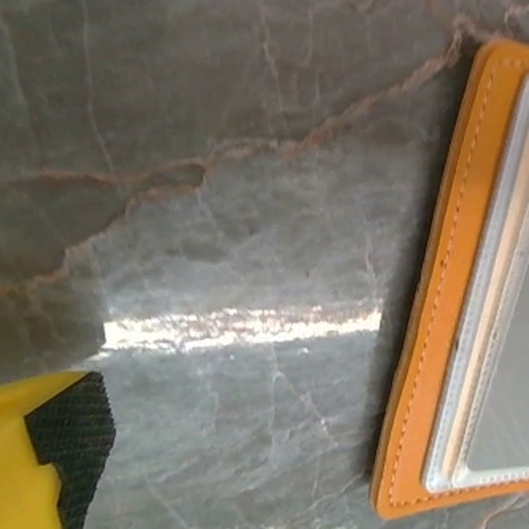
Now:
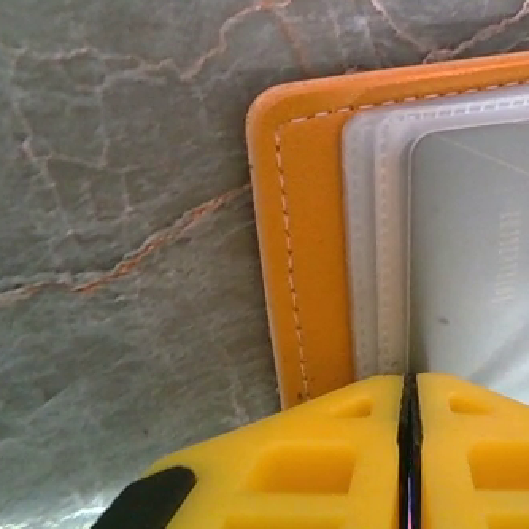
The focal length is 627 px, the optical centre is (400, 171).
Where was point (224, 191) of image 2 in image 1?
[376, 92]
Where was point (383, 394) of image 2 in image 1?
moved
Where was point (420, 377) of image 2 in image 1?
moved
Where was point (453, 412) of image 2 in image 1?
moved
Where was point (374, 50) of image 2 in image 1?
[475, 2]
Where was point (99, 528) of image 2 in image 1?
on the gripper
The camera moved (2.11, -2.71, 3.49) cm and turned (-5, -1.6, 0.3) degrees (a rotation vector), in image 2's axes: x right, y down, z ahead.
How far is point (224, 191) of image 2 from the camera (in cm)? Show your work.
Match in image 1: (376, 92)
Lens distortion: small
Without the rotation = (376, 92) rotated by (5, 1.6, -0.3) degrees = (393, 36)
Disparity in x = 393 - 224 = 169 px
Pixels from centre = 393 - 400 = -7 px
Depth = (focal length * move right - pixels from centre * move ahead) / disparity = (627 * 2.11 - (-7) * 3.49) / 169 = (1322.97 - (-24.43)) / 169 = 1347.4 / 169 = 8.0 cm
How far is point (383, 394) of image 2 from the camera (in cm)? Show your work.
Match in image 1: it moved, so can't triangulate
Estimated depth ≈ 8.1 cm
